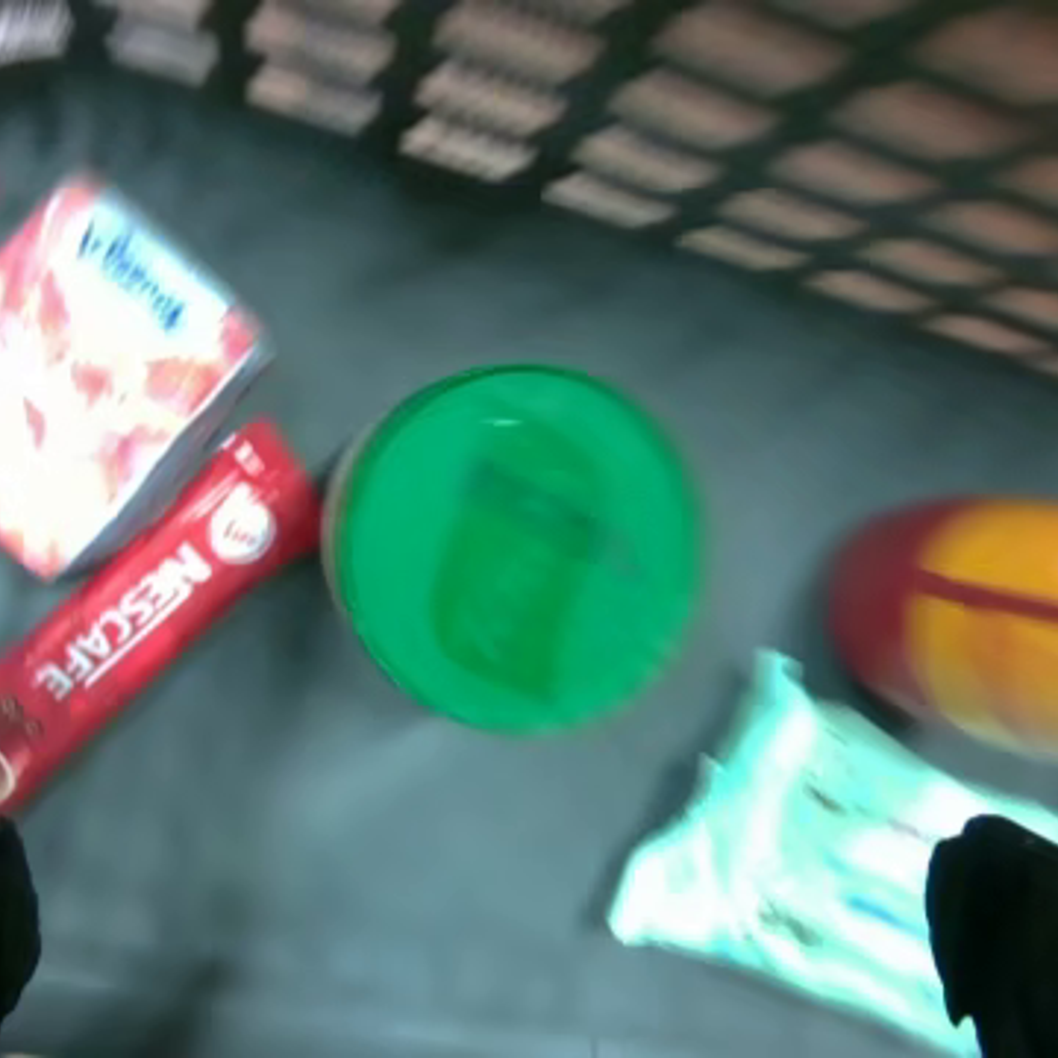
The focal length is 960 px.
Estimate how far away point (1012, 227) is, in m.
0.19
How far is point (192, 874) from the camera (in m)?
0.24
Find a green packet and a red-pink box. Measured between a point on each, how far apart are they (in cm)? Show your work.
Green packet: pixel (771, 886), depth ≈ 25.4 cm
Red-pink box: pixel (45, 409), depth ≈ 20.5 cm
Offset across the image ≈ 20.9 cm
Depth offset = 25.4 − 20.5 = 4.9 cm
Distance = √(offset across the image² + depth offset²) = √(20.9² + 4.9²) = 21.5 cm
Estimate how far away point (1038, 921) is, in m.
0.08
